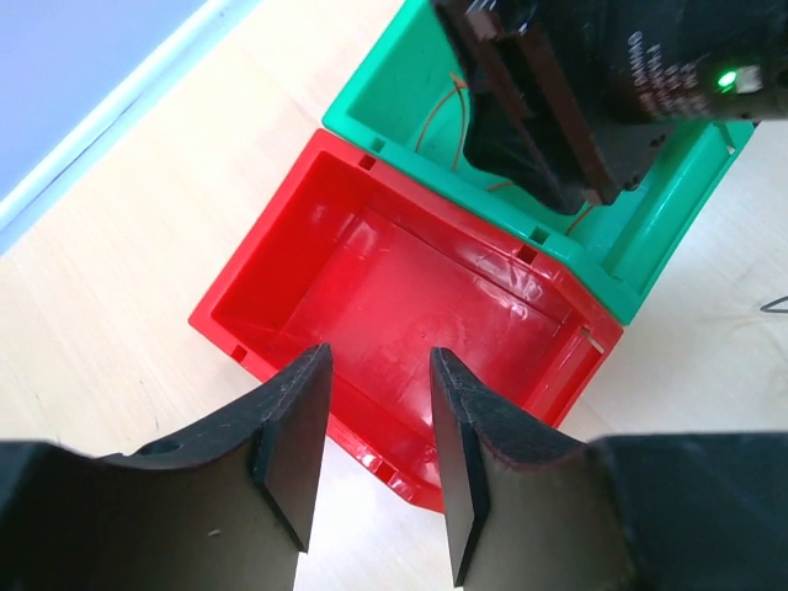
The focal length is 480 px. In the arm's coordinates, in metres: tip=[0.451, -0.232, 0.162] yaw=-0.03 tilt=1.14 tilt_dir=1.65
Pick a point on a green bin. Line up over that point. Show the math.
Green bin: at (619, 246)
Going straight down, the gripper lands at: (444, 383)
Gap right in the image ≈ 0.096 m
Gap up in the image ≈ 0.063 m
Image right, in the arm's axes = (cos(yaw), sin(yaw)) = (cos(-0.03), sin(-0.03)) = (1.000, -0.030)
Image up, in the arm's axes = (-sin(yaw), cos(yaw)) = (0.030, 1.000)
Move = gap right * image right + gap up * image up = 0.096 * (1.000, -0.030) + 0.063 * (0.030, 1.000) = (0.098, 0.060) m
New position = tip + move = (0.451, -0.232) + (0.098, 0.060) = (0.549, -0.172) m
Distance to move = sqrt(0.098^2 + 0.060^2) = 0.115 m
Already lined up (within 0.02 m)? 0.115 >= 0.02, so no
